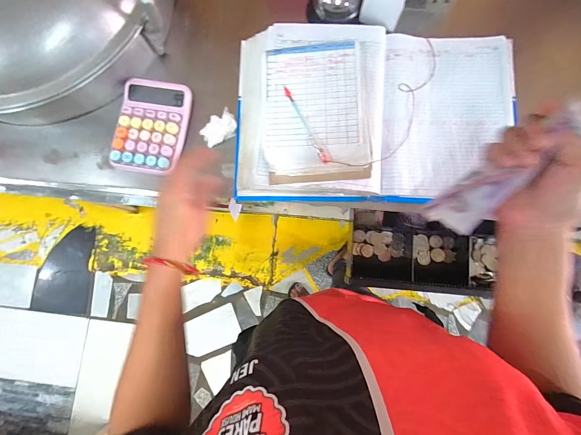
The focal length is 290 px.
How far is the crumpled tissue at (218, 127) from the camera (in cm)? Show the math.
Edge pixels: (202, 138), (235, 118)
Physical size ≈ 6.1 cm
Size in the image = √((235 − 202)² + (138 − 118)²) = 39 px
Depth = focal length × physical size / size in the image = 290 × 6.1 / 39 = 45.4 cm
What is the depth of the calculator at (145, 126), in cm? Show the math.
Edge pixels: (161, 81), (141, 172)
Physical size ≈ 14.8 cm
Size in the image = √((161 − 141)² + (172 − 81)²) = 93 px
Depth = focal length × physical size / size in the image = 290 × 14.8 / 93 = 46.2 cm
